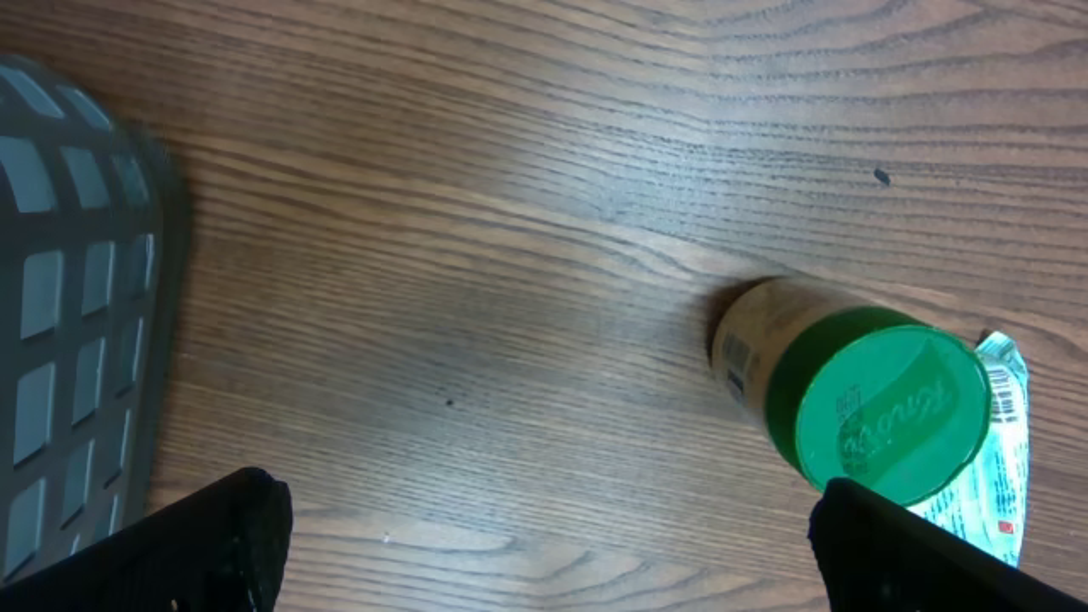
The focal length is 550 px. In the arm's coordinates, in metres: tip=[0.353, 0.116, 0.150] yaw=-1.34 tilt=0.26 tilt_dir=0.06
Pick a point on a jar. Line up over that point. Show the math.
Jar: at (859, 383)
Going straight down, the gripper lands at: (529, 311)
Gap right in the picture ~ 0.104 m
Gap up in the picture ~ -0.005 m
Picture right, in the arm's axes = (cos(yaw), sin(yaw)) = (cos(-1.34), sin(-1.34)) = (0.229, -0.973)
Picture up, in the arm's axes = (-sin(yaw), cos(yaw)) = (0.973, 0.229)
Move = gap right * picture right + gap up * picture up = 0.104 * (0.229, -0.973) + (-0.005) * (0.973, 0.229) = (0.019, -0.102) m
New position = tip + move = (0.353, 0.116) + (0.019, -0.102) = (0.372, 0.014) m
Distance to move = sqrt(0.019**2 + (-0.102)**2) = 0.104 m
Lined up to begin with (within 0.02 m)? 0.104 >= 0.02, so no
